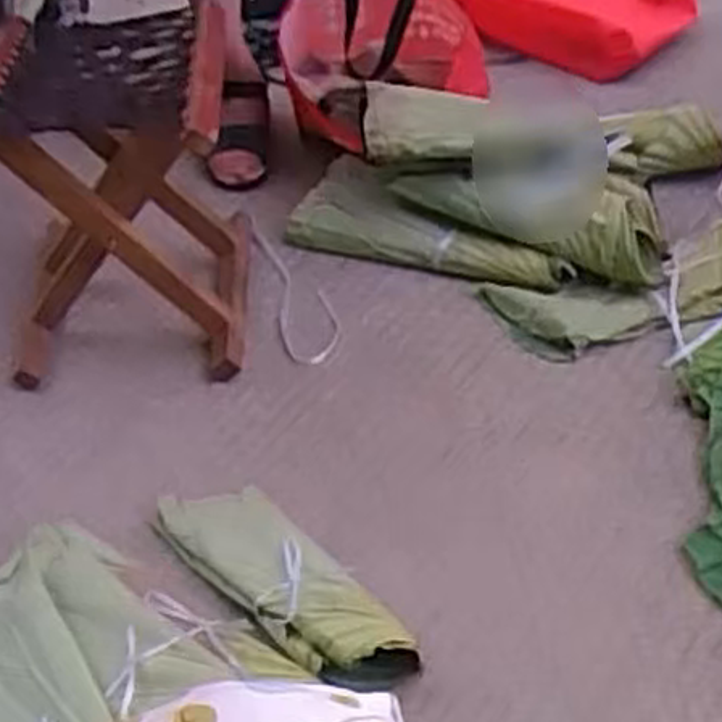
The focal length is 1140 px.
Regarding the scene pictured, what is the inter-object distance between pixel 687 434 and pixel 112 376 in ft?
2.19

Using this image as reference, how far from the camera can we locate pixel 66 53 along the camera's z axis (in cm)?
136.7

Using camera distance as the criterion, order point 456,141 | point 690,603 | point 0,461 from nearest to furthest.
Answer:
point 690,603 → point 0,461 → point 456,141

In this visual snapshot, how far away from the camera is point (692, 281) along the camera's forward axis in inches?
55.88

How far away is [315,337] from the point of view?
142.5cm

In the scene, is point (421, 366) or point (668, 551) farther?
point (421, 366)

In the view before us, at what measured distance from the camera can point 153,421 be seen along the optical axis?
4.343 feet

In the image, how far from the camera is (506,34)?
1.91 metres

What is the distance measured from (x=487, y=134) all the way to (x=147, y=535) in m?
0.66

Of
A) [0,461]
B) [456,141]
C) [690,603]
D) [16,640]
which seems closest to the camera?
[16,640]

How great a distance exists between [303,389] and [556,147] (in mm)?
425

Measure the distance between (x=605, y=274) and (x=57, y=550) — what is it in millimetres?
736

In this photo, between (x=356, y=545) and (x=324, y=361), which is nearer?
(x=356, y=545)

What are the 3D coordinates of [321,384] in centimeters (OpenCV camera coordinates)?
(-4.8, 2.9, 135.6)

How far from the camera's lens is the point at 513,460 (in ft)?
4.05

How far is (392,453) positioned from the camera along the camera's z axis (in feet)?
4.10

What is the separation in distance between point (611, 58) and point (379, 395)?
0.86 metres

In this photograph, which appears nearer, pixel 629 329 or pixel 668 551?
pixel 668 551

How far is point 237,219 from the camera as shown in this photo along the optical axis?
1.59m

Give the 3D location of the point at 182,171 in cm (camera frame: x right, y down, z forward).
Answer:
(-26.3, -27.6, 170.2)

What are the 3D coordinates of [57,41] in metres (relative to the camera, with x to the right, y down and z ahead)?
(-0.367, -0.383, 1.402)

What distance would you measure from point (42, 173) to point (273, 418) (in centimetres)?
37.0

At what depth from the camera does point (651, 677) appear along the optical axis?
1.01 metres
